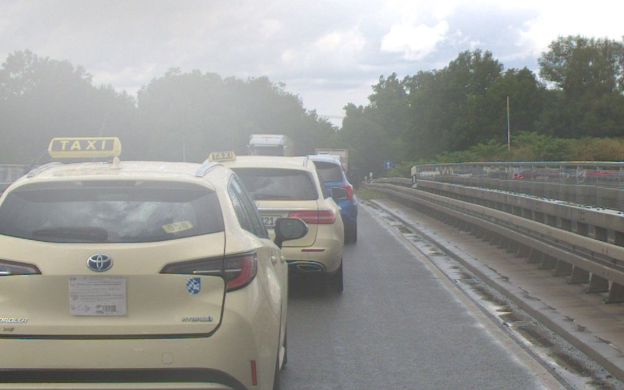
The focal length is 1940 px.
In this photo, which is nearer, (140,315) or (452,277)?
(140,315)

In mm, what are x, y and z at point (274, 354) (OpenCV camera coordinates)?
(-188, 802, 9831)

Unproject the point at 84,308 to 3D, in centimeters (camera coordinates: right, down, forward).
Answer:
(-112, 56, 957)

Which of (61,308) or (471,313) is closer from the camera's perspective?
(61,308)

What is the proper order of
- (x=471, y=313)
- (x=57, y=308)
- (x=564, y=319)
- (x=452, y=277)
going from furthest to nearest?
1. (x=452, y=277)
2. (x=471, y=313)
3. (x=564, y=319)
4. (x=57, y=308)

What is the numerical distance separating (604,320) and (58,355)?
7.87 metres

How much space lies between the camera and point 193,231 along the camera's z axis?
34.8ft

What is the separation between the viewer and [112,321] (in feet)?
31.4

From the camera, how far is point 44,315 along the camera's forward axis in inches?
378

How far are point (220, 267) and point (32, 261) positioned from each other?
3.06 ft

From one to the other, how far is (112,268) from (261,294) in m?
0.76

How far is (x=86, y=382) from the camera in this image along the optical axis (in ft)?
31.6

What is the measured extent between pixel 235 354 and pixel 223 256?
491 mm

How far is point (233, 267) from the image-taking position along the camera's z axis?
9.72m

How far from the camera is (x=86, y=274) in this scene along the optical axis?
954 centimetres

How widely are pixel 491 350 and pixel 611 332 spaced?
1016 mm

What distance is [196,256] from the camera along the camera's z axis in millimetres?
9655

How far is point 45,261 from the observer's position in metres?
9.61

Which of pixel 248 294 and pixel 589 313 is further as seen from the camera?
pixel 589 313

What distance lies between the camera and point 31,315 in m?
9.64

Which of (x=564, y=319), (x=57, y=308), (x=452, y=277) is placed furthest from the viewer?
(x=452, y=277)

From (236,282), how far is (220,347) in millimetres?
328

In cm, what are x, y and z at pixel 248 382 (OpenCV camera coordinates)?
(-32, 93, 966)
